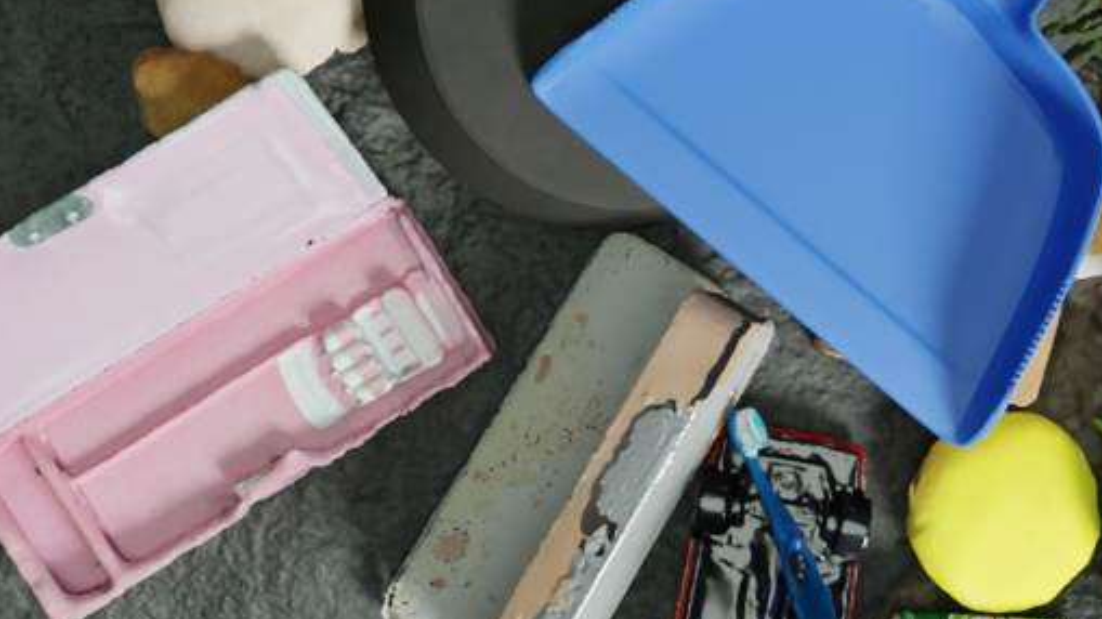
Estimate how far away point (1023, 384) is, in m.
0.887
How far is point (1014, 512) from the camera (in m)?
0.912
